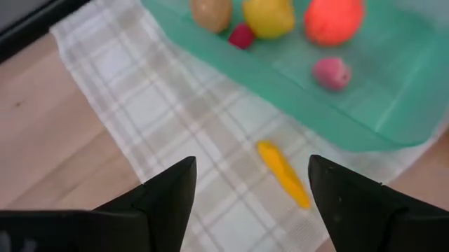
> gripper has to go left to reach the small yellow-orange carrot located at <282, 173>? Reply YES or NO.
NO
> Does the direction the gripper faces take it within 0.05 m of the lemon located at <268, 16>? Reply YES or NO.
NO
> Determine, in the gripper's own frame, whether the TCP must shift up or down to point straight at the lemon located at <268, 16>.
Move the gripper up.
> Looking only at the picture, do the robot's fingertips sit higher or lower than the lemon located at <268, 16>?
In the picture, the robot's fingertips appear lower than the lemon located at <268, 16>.
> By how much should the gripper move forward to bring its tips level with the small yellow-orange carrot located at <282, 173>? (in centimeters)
Roughly 6.7 cm.
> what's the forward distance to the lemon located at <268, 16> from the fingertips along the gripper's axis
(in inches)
5.2 in in the pointing direction.
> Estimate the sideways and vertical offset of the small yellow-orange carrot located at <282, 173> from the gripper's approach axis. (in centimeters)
Move 3.6 cm right and 4.4 cm down.
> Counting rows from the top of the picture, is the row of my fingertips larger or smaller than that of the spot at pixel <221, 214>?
The row number is smaller for the fingertips.
